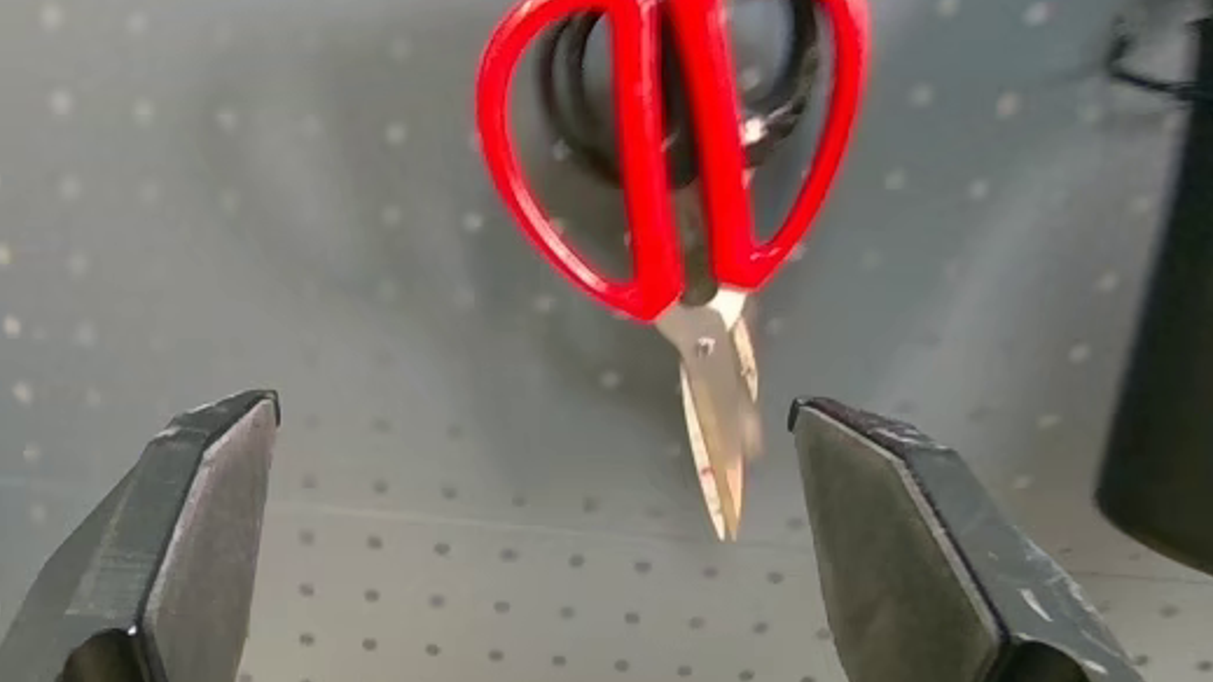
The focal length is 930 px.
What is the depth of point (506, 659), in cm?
34.5
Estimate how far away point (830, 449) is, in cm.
11.6
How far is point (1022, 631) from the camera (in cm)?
8.0
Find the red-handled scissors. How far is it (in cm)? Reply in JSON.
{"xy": [711, 335], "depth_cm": 25.5}
